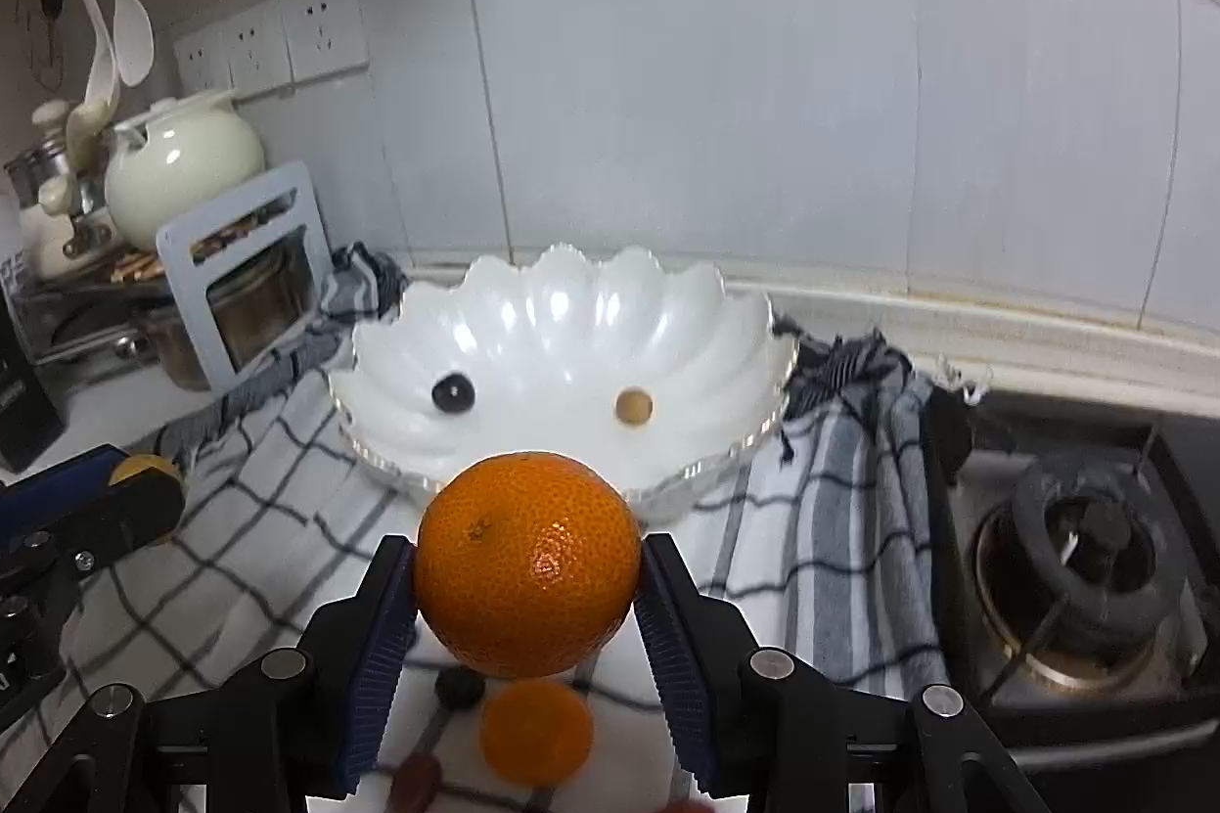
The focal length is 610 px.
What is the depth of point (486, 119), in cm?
46.3
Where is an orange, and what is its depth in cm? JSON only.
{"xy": [529, 545], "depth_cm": 10.4}
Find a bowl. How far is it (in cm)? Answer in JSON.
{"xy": [567, 360], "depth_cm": 45.3}
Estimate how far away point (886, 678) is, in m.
0.19
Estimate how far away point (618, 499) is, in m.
0.12
